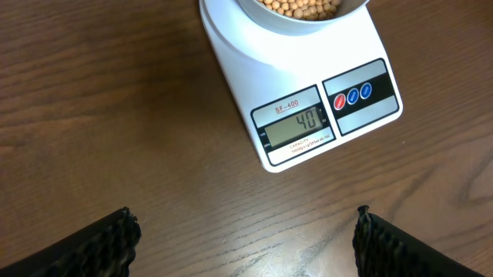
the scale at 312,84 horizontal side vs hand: right
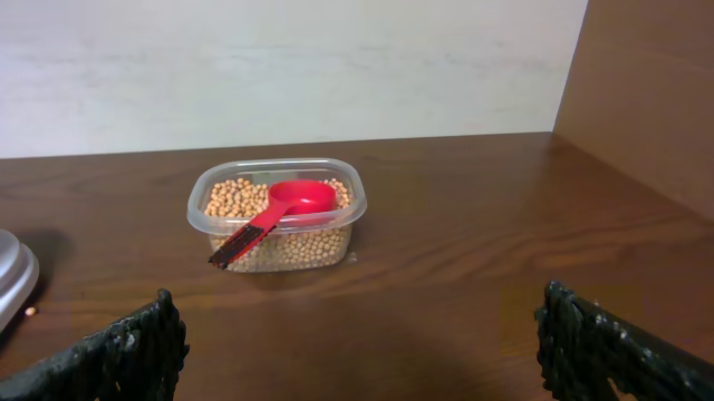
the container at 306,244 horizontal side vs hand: left
